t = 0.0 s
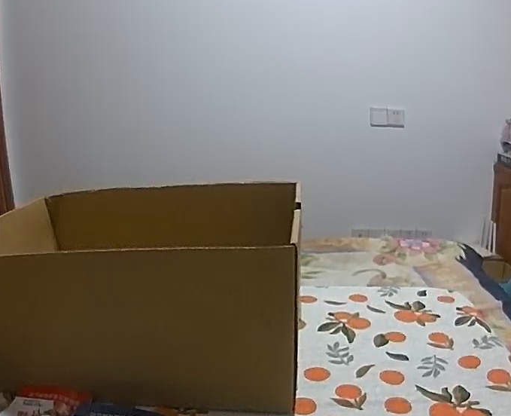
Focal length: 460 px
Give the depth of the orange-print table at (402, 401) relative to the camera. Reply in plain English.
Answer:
As far as I can tell, the orange-print table at (402, 401) is 0.31 metres from the camera.
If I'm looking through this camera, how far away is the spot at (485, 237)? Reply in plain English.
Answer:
The picture puts the spot at (485, 237) at a depth of 2.27 metres.
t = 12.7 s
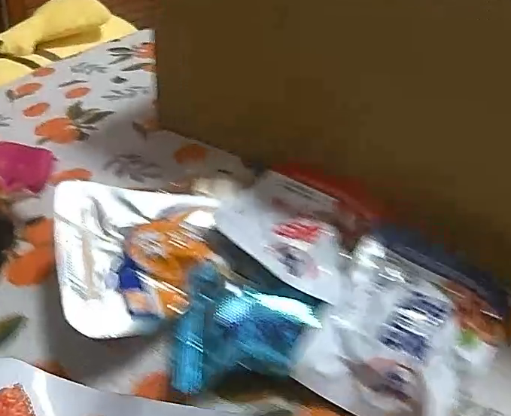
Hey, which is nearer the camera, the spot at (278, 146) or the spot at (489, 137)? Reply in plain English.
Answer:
Comparing the spot at (278, 146) with the spot at (489, 137), the nearer to the camera is the spot at (489, 137).
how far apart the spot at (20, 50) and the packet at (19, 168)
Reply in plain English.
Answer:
Between the spot at (20, 50) and the packet at (19, 168), the distance is 0.49 metres.
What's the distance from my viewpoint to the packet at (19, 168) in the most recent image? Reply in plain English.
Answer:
In camera coordinates, the packet at (19, 168) in the most recent image has a depth of 0.19 metres.
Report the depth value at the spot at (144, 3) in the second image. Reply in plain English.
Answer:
As far as I can tell, the spot at (144, 3) in the second image is 1.01 metres from the camera.
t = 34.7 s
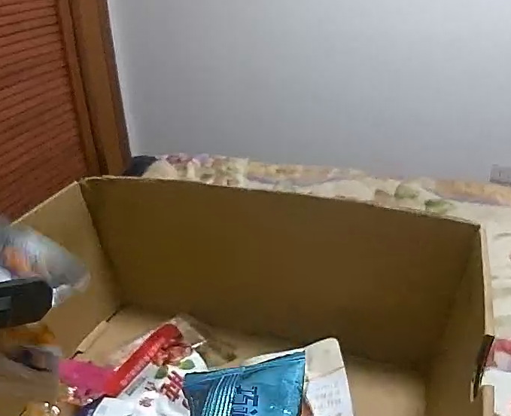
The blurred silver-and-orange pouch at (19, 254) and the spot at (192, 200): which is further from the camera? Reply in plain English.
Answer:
Of the blurred silver-and-orange pouch at (19, 254) and the spot at (192, 200), the camera is farther from the spot at (192, 200).
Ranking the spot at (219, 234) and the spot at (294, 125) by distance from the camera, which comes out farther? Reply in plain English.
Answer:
Of the spot at (219, 234) and the spot at (294, 125), the more distant from the viewpoint is the spot at (294, 125).
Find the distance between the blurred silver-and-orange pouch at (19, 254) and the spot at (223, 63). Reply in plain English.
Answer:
In the real scene, the blurred silver-and-orange pouch at (19, 254) and the spot at (223, 63) are separated by 2.03 metres, point to point.
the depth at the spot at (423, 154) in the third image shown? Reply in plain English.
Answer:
The z-distance from the camera to the spot at (423, 154) in the third image shown is 1.99 metres.
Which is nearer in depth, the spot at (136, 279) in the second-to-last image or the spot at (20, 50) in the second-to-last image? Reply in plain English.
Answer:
Of the spot at (136, 279) in the second-to-last image and the spot at (20, 50) in the second-to-last image, the one in front from the camera's view is the spot at (136, 279) in the second-to-last image.
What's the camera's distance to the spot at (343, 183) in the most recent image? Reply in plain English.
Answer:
The spot at (343, 183) in the most recent image lies at roughly 1.33 metres from the camera.
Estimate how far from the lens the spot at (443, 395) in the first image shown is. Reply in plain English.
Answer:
The camera is separated from the spot at (443, 395) in the first image shown by 0.31 metres.
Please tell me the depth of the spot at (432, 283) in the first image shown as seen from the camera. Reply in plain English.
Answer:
Relative to the camera, the spot at (432, 283) in the first image shown sits at a depth of 1.23 metres.
